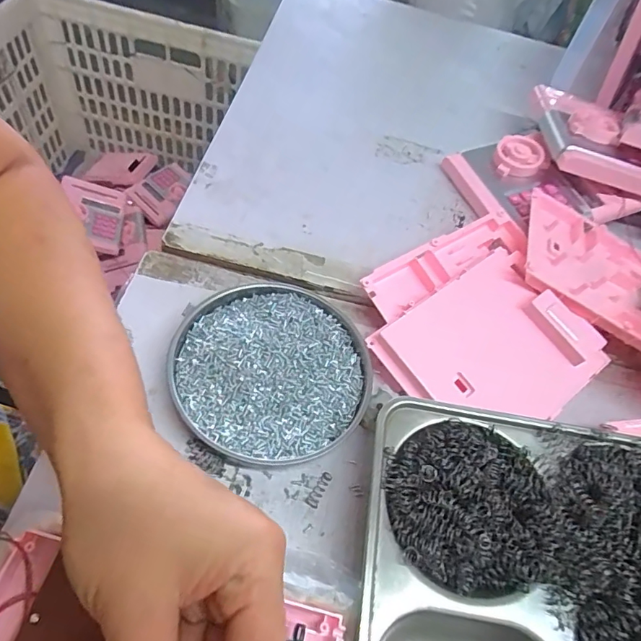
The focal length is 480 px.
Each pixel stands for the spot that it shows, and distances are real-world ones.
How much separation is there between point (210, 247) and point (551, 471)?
0.293 meters

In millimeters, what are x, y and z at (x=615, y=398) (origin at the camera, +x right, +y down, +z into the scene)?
(242, 64, 398)

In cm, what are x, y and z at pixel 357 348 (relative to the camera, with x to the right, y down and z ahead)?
(2.8, 2.1, 36.0)

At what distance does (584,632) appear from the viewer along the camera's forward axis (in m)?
0.244

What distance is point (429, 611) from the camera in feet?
0.833

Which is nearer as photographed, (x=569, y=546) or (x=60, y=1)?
(x=569, y=546)

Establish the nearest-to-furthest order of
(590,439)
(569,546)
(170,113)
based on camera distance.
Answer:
(569,546) < (590,439) < (170,113)

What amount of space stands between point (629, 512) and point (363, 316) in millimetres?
218

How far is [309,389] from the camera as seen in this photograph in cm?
33.5

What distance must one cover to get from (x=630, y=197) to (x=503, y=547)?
0.386 meters

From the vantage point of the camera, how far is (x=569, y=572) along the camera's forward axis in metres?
0.252

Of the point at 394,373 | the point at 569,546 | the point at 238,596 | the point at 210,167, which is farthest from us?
the point at 210,167

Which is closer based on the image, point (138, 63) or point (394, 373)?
point (394, 373)

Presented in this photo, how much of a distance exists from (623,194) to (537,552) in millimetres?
378

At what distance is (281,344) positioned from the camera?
1.143 ft

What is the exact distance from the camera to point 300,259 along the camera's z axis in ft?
1.343

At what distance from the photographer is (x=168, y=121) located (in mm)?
1281

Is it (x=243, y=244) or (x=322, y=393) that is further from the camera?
(x=243, y=244)

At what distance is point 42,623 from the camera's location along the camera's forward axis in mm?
219

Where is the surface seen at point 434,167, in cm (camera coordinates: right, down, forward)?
(12.3, -16.5, 52.3)

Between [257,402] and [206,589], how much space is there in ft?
0.525

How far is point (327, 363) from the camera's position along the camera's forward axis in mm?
348

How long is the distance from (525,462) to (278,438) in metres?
0.152
